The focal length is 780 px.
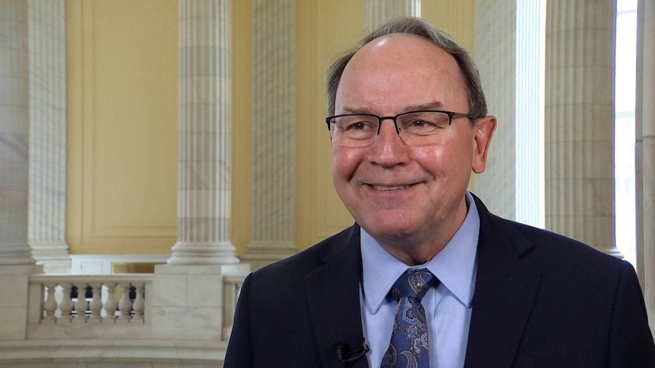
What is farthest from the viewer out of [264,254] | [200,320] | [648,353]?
[264,254]

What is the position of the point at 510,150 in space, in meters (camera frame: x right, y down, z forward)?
(3.25, -0.60, 13.87)

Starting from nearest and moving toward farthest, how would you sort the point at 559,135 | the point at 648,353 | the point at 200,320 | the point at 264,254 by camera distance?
the point at 648,353 < the point at 559,135 < the point at 200,320 < the point at 264,254

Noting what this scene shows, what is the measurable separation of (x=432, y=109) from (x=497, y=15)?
13.3 m

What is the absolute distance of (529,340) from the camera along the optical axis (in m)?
1.72

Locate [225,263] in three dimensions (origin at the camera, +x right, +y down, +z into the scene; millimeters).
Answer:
(-1563, 1225, 12023)

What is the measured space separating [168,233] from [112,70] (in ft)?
12.6

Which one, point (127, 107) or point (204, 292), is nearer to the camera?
point (204, 292)

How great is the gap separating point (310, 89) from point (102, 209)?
5.32 m

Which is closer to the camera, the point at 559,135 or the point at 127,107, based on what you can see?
the point at 559,135

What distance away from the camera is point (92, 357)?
36.4ft

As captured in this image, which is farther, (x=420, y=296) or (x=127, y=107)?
(x=127, y=107)

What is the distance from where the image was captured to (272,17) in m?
16.3

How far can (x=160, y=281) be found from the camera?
38.3 ft

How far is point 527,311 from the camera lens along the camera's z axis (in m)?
1.76

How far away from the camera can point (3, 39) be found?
1198 centimetres

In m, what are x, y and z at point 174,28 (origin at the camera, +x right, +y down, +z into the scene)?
(-3.36, -3.40, 17.11)

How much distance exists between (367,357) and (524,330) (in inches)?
14.3

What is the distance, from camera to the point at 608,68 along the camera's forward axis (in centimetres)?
891

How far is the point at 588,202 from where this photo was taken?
8.88 metres

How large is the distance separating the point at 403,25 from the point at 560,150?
24.7 ft

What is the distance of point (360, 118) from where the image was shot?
5.86 ft

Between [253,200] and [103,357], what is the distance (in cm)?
570
